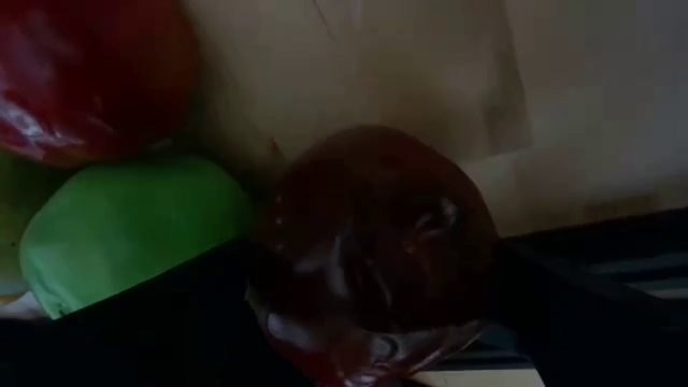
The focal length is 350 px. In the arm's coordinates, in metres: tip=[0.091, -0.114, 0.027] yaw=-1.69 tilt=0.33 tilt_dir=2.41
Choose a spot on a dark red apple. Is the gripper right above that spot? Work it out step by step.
Dark red apple: at (370, 253)
Where the gripper would land: (378, 257)
Gap right in the picture ≈ 0.000 m
Gap up in the picture ≈ 0.018 m
Picture right, in the arm's axes = (cos(yaw), sin(yaw)) = (cos(-1.69), sin(-1.69)) = (-0.119, -0.993)
Picture up, in the arm's axes = (-sin(yaw), cos(yaw)) = (0.993, -0.119)
Move = gap right · picture right + gap up · picture up = 0.000 · (-0.119, -0.993) + 0.018 · (0.993, -0.119) = (0.018, -0.002) m
Target = tip + move = (0.091, -0.114) + (0.018, -0.002) = (0.109, -0.116) m
Length of the move = √(0.018² + (-0.002)²) = 0.018 m
Lined up (within 0.02 m)? 0.018 < 0.02, so yes
